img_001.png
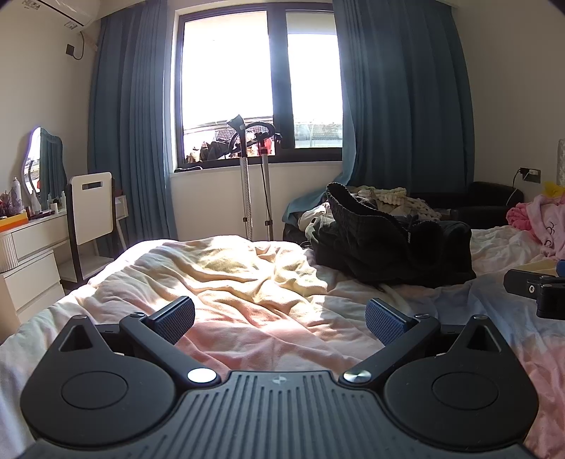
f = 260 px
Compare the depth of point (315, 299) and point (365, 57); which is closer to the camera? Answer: point (315, 299)
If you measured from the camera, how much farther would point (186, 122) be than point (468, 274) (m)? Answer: about 1.40 m
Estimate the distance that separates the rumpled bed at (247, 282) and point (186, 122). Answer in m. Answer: about 1.82 m
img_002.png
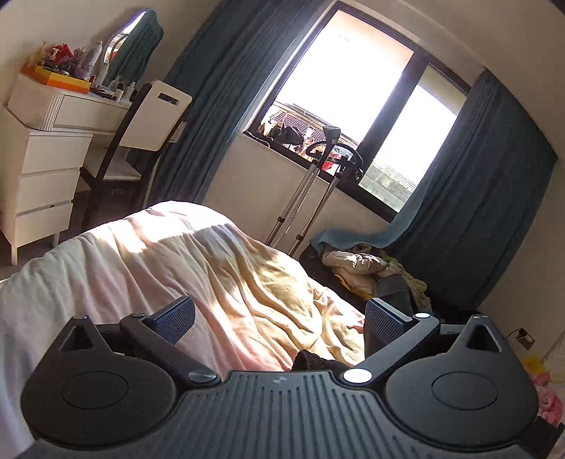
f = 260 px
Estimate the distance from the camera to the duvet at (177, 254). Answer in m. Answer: about 0.40 m
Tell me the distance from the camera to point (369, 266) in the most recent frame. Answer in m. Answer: about 1.29 m
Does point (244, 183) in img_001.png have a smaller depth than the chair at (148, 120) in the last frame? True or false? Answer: false
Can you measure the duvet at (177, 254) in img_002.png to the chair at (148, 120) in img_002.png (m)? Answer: about 0.94 m
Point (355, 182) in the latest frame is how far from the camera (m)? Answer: about 1.82 m
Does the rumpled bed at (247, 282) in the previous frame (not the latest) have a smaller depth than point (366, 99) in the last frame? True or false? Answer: true
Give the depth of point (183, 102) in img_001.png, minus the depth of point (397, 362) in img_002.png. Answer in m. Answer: 1.74 m
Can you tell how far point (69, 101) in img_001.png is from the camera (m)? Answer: about 1.27 m
